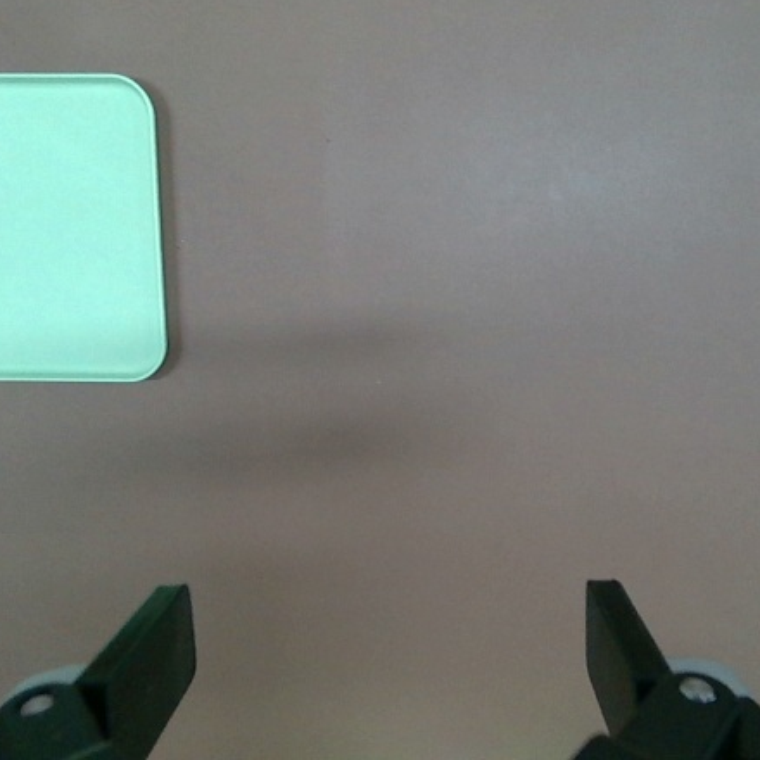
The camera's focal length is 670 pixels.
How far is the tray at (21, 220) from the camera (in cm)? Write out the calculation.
True size ≈ 26.8 cm
Opposite edges: (22, 75), (22, 379)
Size in pixels = 379 - 75 = 304 px
Depth = focal length × true size / size in pixels = 670 × 26.8 / 304 = 59.1 cm
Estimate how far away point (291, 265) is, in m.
0.59
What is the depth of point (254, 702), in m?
0.66
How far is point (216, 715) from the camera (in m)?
0.66
